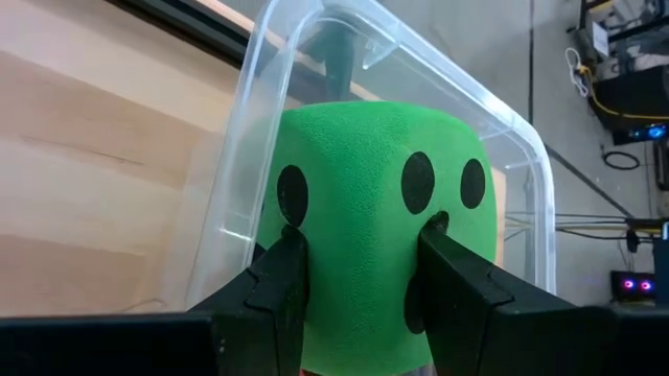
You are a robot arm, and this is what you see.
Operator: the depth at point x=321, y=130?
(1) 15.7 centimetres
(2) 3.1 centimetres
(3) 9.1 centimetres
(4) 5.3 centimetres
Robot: (3) 9.1 centimetres
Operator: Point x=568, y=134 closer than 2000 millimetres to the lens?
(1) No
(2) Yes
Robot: (1) No
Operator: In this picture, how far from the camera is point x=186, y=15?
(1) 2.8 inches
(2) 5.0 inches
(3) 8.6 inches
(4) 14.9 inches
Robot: (3) 8.6 inches
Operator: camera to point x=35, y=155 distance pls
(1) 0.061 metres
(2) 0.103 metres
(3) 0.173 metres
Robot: (3) 0.173 metres
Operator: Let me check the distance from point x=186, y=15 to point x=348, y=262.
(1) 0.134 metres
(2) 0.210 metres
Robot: (2) 0.210 metres
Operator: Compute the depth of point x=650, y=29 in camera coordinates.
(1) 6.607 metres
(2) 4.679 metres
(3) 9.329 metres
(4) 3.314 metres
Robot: (4) 3.314 metres
